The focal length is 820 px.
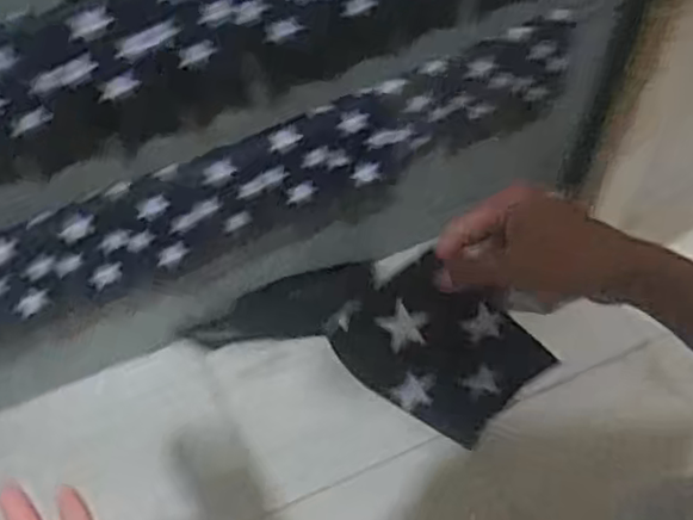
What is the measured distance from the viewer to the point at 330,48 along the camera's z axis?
3.588 ft

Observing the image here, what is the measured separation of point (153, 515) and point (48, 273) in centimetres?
54.0

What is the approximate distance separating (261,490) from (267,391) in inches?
7.01

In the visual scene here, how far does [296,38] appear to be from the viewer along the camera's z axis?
0.996 m

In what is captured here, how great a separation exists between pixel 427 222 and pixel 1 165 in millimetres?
881

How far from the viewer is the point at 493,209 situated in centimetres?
51.8

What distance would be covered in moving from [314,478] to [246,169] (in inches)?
25.65

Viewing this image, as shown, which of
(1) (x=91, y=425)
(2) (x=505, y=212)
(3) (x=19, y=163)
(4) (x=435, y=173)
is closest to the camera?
(2) (x=505, y=212)

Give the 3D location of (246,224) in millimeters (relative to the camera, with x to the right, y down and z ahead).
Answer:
(-147, -52, 1200)

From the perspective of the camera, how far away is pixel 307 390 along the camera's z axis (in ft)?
5.049

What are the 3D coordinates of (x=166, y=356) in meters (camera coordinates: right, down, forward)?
(-0.341, 0.182, 1.548)

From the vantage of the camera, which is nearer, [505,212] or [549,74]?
[505,212]

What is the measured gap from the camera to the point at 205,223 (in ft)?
3.841

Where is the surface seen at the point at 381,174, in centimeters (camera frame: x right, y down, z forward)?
(5.3, -13.0, 125.4)

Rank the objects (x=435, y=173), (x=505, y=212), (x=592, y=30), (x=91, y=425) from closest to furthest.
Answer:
1. (x=505, y=212)
2. (x=592, y=30)
3. (x=91, y=425)
4. (x=435, y=173)

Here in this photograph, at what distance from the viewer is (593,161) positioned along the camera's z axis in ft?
5.037

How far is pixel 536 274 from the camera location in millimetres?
521

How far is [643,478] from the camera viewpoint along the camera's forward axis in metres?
1.483

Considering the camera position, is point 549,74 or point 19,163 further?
point 549,74

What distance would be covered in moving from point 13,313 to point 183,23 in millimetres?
479

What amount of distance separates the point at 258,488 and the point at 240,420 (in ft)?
0.414

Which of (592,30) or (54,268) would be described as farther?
(592,30)

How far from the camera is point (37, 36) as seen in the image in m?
0.841
